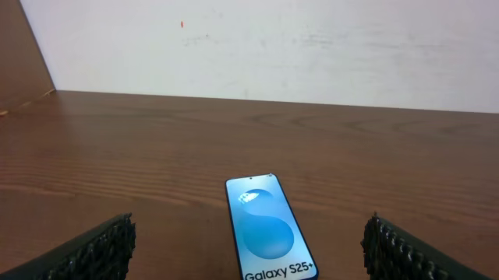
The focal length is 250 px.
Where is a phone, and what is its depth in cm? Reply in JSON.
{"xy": [274, 256], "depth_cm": 25.7}
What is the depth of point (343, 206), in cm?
32.8
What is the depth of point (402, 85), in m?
0.58
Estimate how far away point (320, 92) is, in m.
0.60
